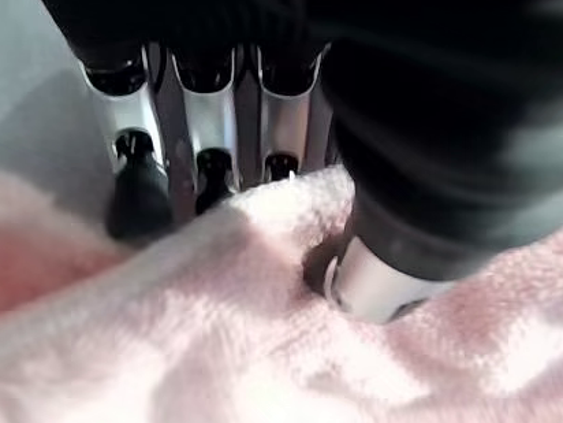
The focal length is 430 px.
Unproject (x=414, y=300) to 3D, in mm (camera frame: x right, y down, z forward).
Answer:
(27, 18, 88)

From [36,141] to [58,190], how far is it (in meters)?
0.022

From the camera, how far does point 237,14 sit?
0.246 ft

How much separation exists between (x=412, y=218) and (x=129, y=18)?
6.5cm

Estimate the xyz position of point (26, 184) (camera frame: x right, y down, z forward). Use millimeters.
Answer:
(-106, -11, 172)

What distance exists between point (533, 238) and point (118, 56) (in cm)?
9.7

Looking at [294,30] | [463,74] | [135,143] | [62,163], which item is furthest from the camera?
[62,163]

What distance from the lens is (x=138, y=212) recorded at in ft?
0.504

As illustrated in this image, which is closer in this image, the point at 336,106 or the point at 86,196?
the point at 336,106

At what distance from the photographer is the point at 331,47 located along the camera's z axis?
0.071 m

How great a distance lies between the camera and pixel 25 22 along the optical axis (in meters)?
0.152

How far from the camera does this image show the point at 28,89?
16.4cm

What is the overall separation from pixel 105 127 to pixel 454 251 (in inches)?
4.27

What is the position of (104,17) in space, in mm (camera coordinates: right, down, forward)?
(-35, -38, 83)

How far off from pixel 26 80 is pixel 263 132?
0.334 ft

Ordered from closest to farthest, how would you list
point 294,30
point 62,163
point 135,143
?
point 294,30
point 135,143
point 62,163

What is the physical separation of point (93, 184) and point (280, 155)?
0.085 metres

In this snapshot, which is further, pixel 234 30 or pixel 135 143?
pixel 135 143

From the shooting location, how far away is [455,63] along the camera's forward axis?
0.179 feet

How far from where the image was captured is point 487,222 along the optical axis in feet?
0.234

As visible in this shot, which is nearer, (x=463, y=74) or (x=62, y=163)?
(x=463, y=74)

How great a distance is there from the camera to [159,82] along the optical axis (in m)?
0.137

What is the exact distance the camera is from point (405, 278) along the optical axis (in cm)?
8.1
